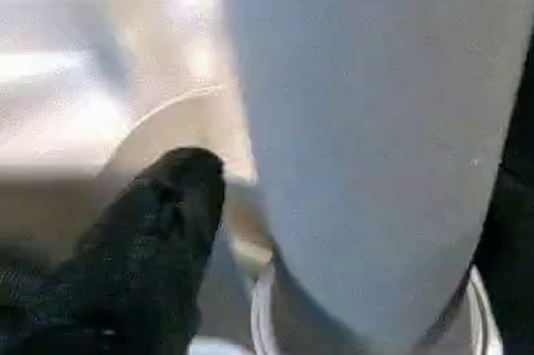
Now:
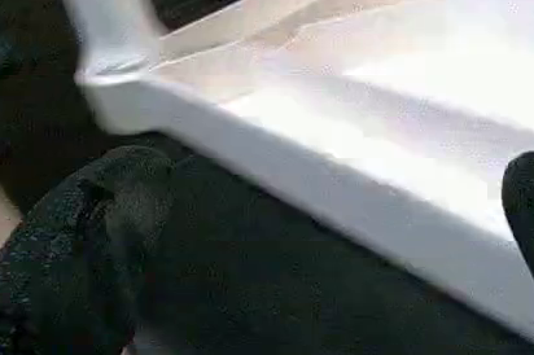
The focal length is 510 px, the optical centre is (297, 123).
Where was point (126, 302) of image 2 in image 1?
on the gripper
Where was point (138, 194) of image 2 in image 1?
on the gripper
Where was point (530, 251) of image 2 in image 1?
on the gripper
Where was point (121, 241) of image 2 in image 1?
on the gripper
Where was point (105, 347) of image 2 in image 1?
on the gripper
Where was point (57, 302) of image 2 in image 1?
on the gripper
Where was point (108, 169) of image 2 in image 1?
on the gripper
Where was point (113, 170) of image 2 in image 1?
on the gripper
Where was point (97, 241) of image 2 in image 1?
on the gripper
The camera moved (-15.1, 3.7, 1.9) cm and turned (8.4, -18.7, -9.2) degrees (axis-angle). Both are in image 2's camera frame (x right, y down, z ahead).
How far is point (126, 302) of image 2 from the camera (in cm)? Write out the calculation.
Same point in image 1: it moves with the camera, so can't triangulate
Estimated depth ≈ 7.9 cm
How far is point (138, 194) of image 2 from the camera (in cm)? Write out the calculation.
Same point in image 1: it moves with the camera, so can't triangulate
Estimated depth ≈ 8.5 cm
